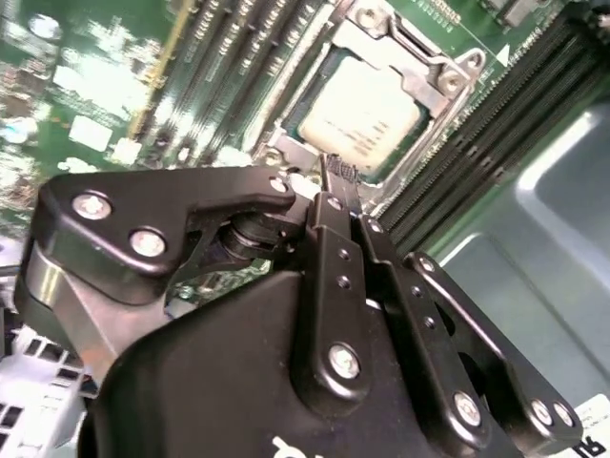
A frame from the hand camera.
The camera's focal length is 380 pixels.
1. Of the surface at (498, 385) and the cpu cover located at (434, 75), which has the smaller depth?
The surface at (498, 385) is in front.
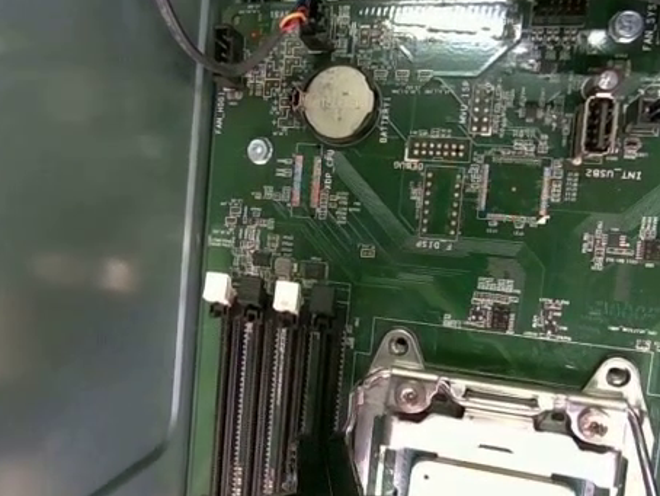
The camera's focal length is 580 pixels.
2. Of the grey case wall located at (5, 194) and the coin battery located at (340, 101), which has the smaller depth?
The grey case wall is in front.
